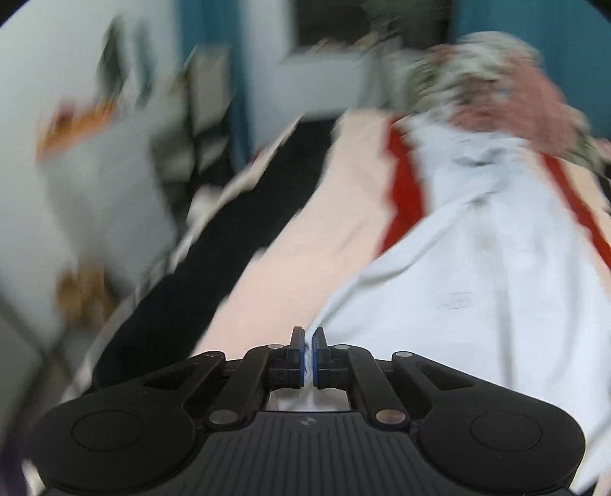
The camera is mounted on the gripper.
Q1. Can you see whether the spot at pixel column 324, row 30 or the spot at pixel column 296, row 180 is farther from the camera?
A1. The spot at pixel column 324, row 30

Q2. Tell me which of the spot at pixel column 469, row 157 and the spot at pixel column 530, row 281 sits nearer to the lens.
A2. The spot at pixel column 530, row 281

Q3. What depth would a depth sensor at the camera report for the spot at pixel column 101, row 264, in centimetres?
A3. Approximately 99.0 cm

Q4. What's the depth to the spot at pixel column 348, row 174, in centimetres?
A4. Approximately 41.2 cm

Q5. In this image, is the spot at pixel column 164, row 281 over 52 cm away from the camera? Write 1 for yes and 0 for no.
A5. 0

